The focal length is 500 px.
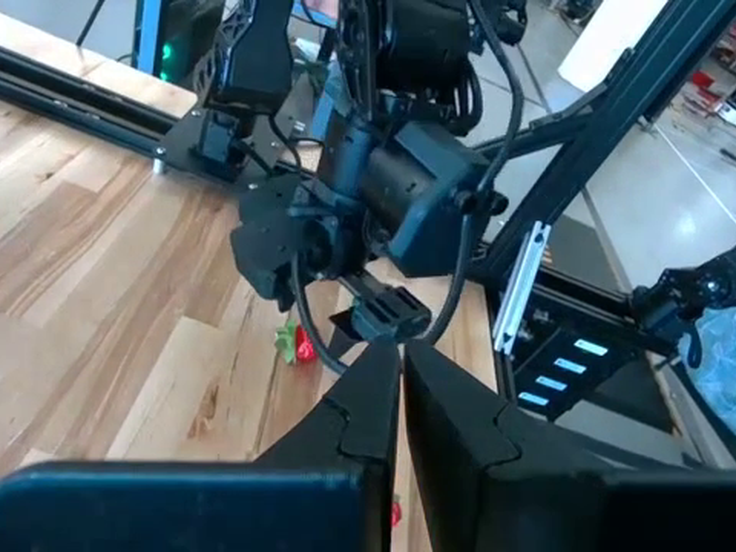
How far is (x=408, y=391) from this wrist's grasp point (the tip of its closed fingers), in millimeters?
15

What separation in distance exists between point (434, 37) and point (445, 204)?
4.00 inches

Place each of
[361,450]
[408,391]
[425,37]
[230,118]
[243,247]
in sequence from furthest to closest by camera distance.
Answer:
[230,118], [243,247], [425,37], [408,391], [361,450]

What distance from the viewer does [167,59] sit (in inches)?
66.45

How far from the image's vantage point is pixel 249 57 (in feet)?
1.556

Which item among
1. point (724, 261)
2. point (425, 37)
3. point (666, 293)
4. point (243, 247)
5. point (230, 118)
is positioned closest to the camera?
point (425, 37)

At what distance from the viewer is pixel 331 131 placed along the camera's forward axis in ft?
1.041

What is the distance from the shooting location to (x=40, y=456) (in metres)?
0.307

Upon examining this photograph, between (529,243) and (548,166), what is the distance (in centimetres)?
8.7

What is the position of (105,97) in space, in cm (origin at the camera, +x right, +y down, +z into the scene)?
(-31.8, -21.6, 58.6)

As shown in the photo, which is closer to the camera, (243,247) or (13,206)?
(243,247)

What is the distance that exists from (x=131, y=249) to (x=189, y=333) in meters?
0.110

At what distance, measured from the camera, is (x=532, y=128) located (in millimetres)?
508

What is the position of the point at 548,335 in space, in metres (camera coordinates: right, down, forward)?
(0.239, 0.079, 0.666)

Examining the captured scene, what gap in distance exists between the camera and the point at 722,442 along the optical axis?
192.9 centimetres

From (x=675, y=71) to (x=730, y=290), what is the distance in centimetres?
28.4

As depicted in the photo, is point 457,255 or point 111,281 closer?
point 457,255

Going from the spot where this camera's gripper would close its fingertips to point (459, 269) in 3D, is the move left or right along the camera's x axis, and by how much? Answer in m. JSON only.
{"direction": "right", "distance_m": 0.047}

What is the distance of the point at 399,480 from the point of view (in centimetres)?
40.0

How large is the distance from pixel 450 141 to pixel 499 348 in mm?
327

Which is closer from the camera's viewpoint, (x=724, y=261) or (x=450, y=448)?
(x=450, y=448)

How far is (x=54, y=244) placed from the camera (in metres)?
0.428

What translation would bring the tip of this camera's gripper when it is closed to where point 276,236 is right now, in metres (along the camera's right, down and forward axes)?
(-0.070, -0.047, 0.233)

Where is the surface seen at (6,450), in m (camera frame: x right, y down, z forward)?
(-0.229, 0.110, 0.303)

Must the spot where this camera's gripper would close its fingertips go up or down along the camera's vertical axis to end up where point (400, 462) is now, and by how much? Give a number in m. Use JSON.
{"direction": "down", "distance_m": 0.136}

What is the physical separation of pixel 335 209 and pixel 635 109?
33.9 centimetres

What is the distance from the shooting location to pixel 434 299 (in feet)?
1.889
